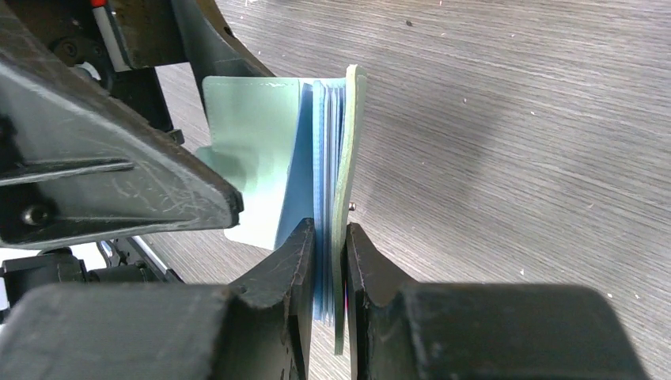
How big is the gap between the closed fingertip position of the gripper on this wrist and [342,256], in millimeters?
27

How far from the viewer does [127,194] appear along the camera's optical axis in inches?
4.39

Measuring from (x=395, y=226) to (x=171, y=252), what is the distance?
315 millimetres

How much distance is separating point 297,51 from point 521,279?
27.3 centimetres

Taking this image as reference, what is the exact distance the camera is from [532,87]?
0.717ft

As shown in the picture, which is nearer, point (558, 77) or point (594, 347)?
point (594, 347)

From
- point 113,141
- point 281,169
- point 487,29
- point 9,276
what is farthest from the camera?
point 9,276

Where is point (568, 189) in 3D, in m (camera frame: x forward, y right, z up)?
(0.206, 0.140, 0.001)

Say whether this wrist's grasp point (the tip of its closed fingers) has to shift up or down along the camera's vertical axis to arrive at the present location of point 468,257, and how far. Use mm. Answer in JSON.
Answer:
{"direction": "down", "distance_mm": 29}

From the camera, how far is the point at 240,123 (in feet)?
0.61

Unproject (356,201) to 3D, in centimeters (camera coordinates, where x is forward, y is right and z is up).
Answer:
(28.8, 1.6, -0.9)

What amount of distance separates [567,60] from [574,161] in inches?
2.47

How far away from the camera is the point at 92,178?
11.1 cm

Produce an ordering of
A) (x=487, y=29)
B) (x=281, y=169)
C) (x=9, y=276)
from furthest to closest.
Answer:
1. (x=9, y=276)
2. (x=487, y=29)
3. (x=281, y=169)

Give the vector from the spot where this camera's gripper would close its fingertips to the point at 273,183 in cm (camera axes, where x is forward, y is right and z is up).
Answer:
(4.2, -3.3, 2.1)

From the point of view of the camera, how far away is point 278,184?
0.626 feet

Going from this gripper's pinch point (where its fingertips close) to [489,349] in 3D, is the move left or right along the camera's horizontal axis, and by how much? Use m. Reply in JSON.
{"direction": "right", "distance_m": 0.017}

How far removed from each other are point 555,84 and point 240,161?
19.8 centimetres

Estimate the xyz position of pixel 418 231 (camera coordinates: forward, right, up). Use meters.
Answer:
(0.257, 0.061, -0.030)

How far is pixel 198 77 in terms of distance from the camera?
0.645 feet

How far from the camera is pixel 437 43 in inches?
9.99

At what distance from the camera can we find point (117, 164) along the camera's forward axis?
105 mm

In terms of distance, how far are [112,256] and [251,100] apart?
0.44 metres

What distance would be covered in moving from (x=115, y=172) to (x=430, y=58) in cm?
22.5

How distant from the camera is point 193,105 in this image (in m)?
0.42

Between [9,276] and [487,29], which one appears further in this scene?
[9,276]

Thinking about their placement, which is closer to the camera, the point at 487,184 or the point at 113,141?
the point at 113,141
